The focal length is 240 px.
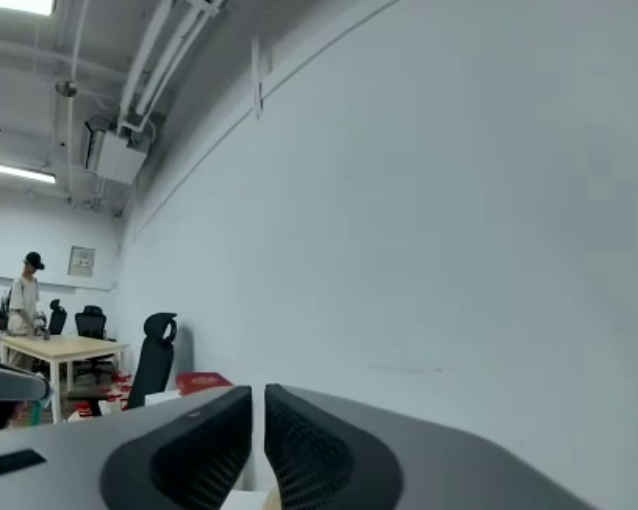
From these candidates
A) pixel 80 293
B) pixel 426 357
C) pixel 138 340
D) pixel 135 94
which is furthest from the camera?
pixel 80 293

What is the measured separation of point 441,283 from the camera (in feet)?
1.57

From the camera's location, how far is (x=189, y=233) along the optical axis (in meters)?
1.33

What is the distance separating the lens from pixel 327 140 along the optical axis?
0.74 meters

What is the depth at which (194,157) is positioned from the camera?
1481 mm

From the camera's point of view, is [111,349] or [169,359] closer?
[169,359]

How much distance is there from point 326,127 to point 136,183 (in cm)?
371.0

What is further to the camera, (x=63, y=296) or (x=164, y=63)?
(x=63, y=296)

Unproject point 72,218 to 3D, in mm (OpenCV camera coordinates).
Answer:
(-4676, -829, 3013)

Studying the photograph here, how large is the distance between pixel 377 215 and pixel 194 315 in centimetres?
103.4

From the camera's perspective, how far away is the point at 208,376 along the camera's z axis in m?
0.82

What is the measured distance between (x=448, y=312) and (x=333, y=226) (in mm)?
357

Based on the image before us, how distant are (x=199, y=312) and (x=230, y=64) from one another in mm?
1892

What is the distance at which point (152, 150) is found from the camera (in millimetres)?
2580

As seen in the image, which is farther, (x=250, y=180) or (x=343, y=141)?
(x=250, y=180)

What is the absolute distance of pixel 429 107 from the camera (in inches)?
21.50

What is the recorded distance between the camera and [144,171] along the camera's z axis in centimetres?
284.6

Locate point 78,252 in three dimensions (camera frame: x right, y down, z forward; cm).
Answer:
(-451.7, -12.1, 306.2)

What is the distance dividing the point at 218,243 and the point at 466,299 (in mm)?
1005

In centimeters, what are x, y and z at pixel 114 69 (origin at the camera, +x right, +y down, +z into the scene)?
(-200.1, -208.0, 155.5)

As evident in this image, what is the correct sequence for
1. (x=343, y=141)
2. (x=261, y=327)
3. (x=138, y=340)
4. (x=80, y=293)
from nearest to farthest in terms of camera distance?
(x=343, y=141), (x=261, y=327), (x=138, y=340), (x=80, y=293)

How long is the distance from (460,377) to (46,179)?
4523 millimetres

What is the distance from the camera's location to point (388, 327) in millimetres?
527
